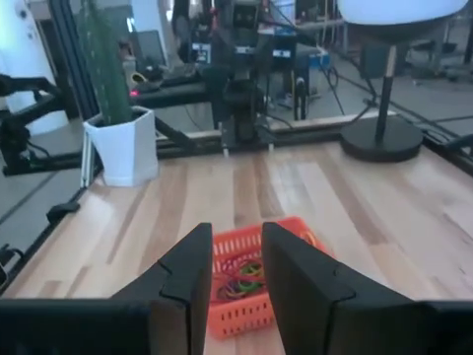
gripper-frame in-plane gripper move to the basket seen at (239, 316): right by 20 mm, then down by 172 mm
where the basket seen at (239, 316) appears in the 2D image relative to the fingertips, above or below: below
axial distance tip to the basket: 143 mm
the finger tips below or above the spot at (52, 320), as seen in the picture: above
